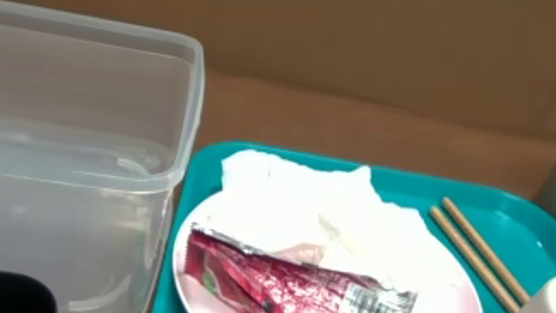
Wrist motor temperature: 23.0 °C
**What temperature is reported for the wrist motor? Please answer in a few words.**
23.0 °C

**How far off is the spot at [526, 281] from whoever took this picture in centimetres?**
39.8 centimeters

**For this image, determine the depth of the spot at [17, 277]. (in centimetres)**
24.5 centimeters

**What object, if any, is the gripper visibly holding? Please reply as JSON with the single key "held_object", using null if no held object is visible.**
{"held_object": null}

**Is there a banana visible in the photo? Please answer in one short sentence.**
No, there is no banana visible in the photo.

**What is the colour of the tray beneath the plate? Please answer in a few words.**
Teal green

